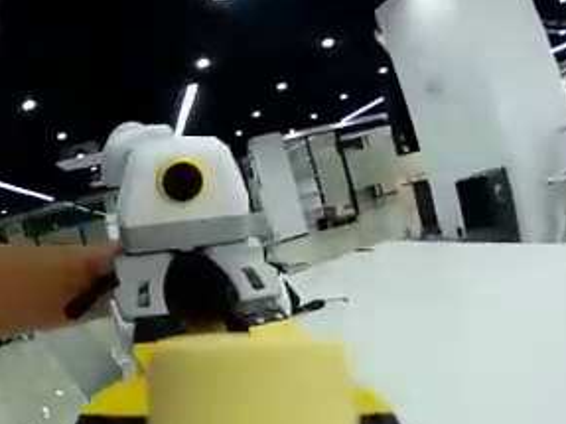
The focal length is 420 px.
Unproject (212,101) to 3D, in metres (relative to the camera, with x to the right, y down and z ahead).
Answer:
(-0.876, -1.381, 5.000)

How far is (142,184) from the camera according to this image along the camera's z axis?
21.8cm

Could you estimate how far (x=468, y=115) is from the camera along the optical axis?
9.426 ft

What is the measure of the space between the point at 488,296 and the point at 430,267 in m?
0.436

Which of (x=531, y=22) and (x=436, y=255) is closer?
(x=436, y=255)

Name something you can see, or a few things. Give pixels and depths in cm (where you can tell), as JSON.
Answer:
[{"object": "yellow round container", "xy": [249, 405]}, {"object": "table", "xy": [565, 361], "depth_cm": 52.9}]

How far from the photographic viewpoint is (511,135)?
259.1 cm

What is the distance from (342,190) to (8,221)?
4.796 metres

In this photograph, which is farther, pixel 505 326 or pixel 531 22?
pixel 531 22

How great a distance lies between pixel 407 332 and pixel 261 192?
4.713m

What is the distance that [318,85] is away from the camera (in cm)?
516.5

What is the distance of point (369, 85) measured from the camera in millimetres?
5256

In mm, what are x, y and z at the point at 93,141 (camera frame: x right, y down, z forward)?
(-2541, -951, 5120)

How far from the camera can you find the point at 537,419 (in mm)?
434

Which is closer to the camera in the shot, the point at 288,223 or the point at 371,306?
the point at 371,306

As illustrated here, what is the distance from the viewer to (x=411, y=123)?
11.909 feet

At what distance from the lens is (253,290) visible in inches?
8.50

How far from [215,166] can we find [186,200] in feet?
0.081
